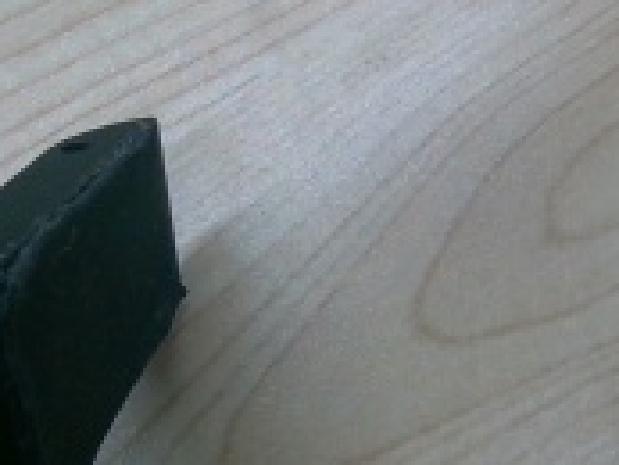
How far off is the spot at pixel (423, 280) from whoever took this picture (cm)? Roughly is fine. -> 11 cm
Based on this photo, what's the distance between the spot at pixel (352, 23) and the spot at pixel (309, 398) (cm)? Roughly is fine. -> 6 cm
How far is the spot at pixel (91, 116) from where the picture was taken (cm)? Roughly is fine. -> 12 cm
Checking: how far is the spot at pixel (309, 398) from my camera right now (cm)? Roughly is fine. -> 10 cm
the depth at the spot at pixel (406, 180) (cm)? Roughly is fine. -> 11 cm
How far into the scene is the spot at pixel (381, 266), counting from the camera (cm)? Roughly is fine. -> 11 cm
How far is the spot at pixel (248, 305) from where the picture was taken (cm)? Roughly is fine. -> 11 cm
